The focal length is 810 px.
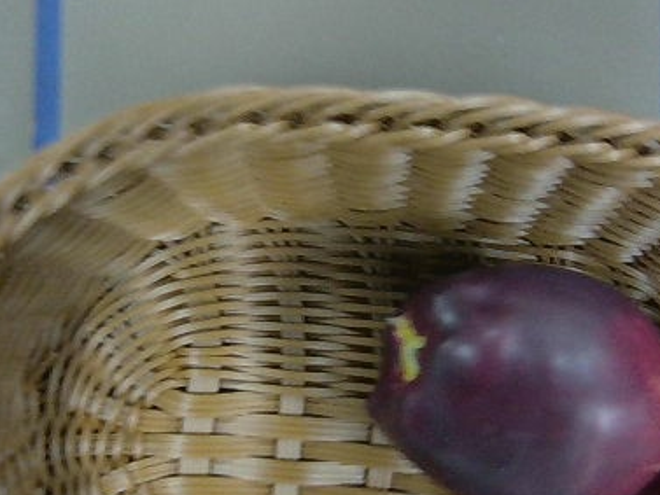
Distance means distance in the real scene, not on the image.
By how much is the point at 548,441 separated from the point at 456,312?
43 mm

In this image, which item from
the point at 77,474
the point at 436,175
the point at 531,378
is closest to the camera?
the point at 531,378

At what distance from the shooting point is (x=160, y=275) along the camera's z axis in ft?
0.93

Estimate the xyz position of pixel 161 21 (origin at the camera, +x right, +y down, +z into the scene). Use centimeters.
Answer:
(-6.3, -8.4, 30.0)

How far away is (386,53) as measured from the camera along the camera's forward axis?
1.000 ft

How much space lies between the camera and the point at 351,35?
304 mm

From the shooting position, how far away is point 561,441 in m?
0.22

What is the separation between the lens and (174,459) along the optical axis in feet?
0.94

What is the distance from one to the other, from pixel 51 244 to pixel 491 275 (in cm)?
13.3

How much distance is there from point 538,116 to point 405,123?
38 mm

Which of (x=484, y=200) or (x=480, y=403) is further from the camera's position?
(x=484, y=200)

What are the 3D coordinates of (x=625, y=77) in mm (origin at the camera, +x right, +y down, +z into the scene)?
(111, -64, 310)

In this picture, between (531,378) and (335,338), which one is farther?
(335,338)

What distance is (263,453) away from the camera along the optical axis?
0.29 metres

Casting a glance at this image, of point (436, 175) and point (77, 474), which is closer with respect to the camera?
point (436, 175)

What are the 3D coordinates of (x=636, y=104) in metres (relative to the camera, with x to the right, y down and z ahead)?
(0.115, -0.054, 0.311)

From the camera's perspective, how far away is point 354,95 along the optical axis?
0.757 ft

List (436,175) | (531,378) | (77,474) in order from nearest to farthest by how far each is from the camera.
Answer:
(531,378), (436,175), (77,474)

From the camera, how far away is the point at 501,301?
23.6 centimetres

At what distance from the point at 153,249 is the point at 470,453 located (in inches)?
4.97

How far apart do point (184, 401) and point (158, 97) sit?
0.368 feet

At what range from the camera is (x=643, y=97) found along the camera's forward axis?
1.020 feet

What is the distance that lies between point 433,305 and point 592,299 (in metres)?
0.05
